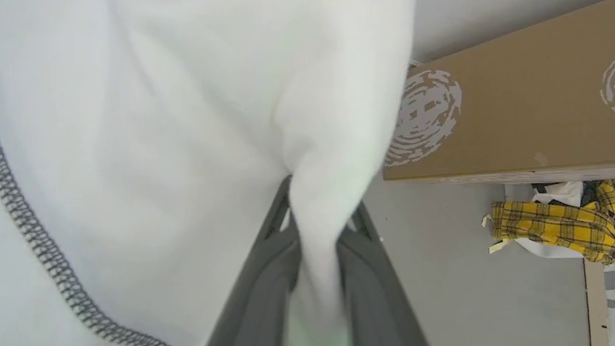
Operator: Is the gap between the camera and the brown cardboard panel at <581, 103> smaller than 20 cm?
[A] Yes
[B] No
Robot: B
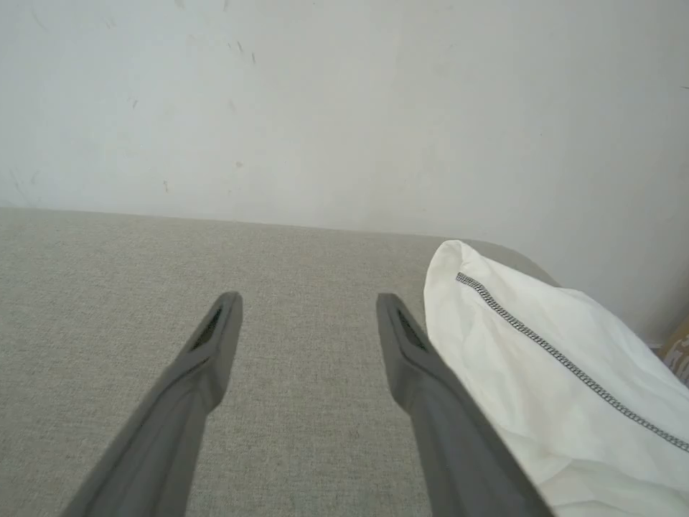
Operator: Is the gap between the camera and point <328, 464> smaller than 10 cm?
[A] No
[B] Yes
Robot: A
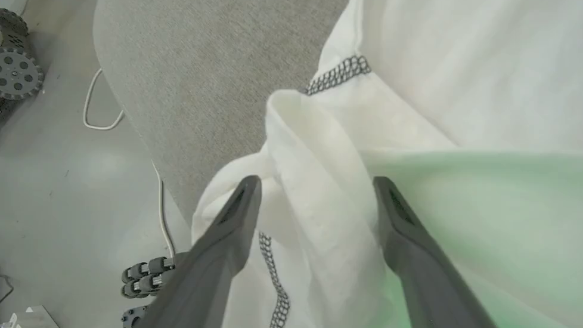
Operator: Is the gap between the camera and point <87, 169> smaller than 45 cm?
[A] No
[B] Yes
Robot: A
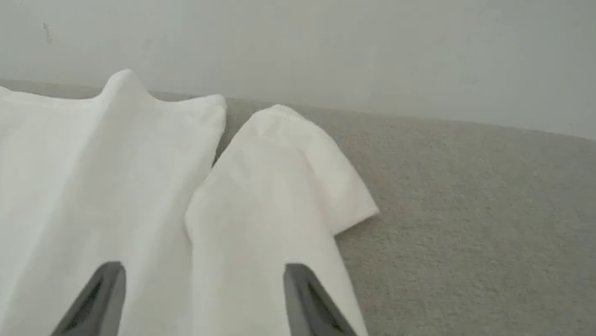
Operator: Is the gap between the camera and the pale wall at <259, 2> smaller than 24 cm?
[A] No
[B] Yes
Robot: A
